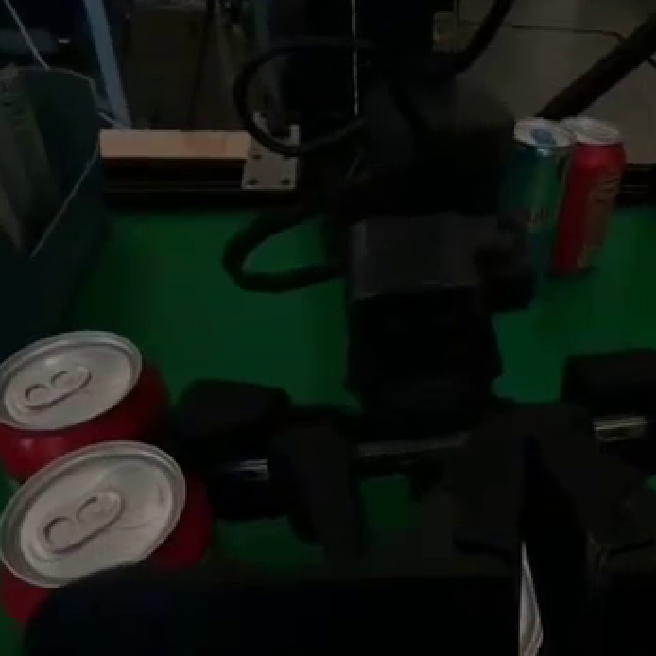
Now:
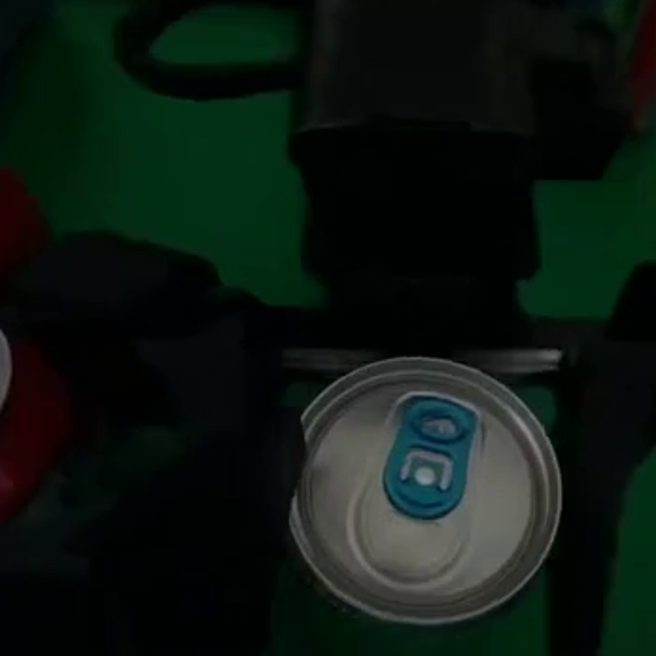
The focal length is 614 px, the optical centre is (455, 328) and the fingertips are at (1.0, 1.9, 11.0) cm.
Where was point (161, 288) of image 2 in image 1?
[266, 411]
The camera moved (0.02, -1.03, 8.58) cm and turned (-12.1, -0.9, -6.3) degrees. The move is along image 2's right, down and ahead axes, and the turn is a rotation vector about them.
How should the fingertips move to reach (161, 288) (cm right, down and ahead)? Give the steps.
Match in image 1: (266, 411)
Lens distortion: small
With the camera's turn undone = (266, 411) rotated by (12.1, 0.9, 6.3) degrees = (276, 260)
Parallax in x = 276 − 161 = 115 px
Pixels from centre = 276 − 455 = -179 px
Depth = (focal length × move right − pixels from centre × move ahead) / parallax = (614 × 0.02 − (-179) × 8.58) / 115 = (12.28 − (-1535.82)) / 115 = 1548.1 / 115 = 13.5 cm
Right of the camera = (x − centre x) × depth / focal length = (161 − 455) × 13.5 / 614 = -6.5 cm
Down from the camera = (y − centre y) × depth / focal length = (288 − 328) × 13.5 / 614 = -0.9 cm
From the fingertips = (right, down, depth) − fingertips = (-6.5, -0.9, 13.5) − (1.0, 1.9, 11.0) = (-7.5, -2.8, 2.5) cm
Between the fingers? no
